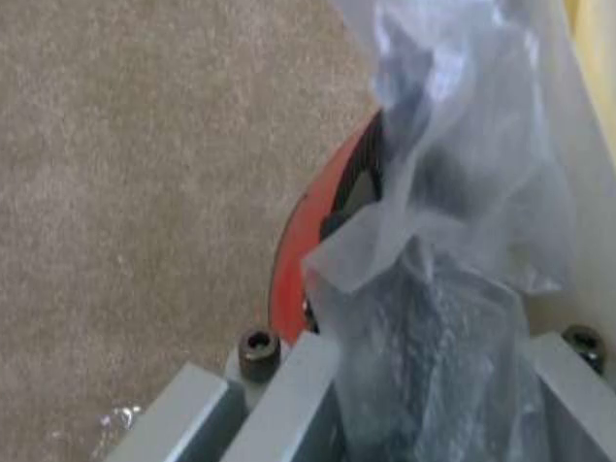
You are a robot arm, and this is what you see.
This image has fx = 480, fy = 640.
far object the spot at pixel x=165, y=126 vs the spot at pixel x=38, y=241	The spot at pixel x=165, y=126
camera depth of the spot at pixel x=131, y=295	46.1 centimeters
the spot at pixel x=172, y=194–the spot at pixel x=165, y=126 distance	6.1 centimeters
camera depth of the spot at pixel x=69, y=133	48.6 centimeters
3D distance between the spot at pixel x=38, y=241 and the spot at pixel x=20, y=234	1.5 centimeters
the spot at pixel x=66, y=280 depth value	44.6 centimeters
